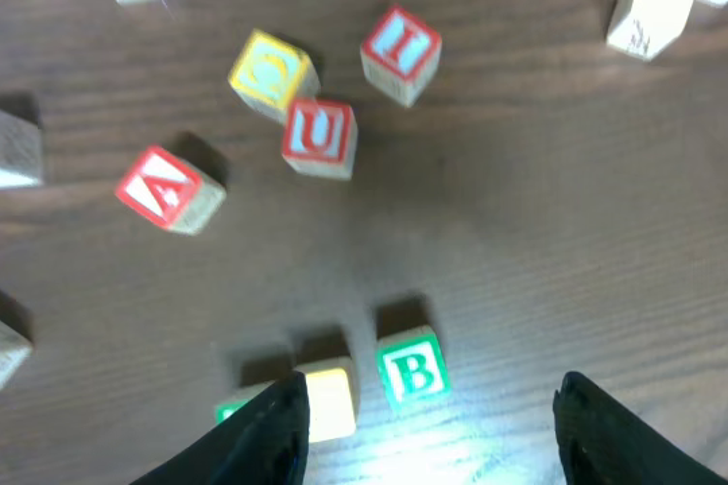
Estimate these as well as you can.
Input: If this photo were printed on clear film and viewed from the front, would the green-edged block at (413, 369) be on the right or left of the yellow cube at (274, 76)?
Options: left | right
Output: right
Input: With x increasing rightward in the image, would sorting the list [the green-edged block at (413, 369), the yellow cube at (274, 76)] by descending x leave it unchanged?
Options: no | yes
Output: yes
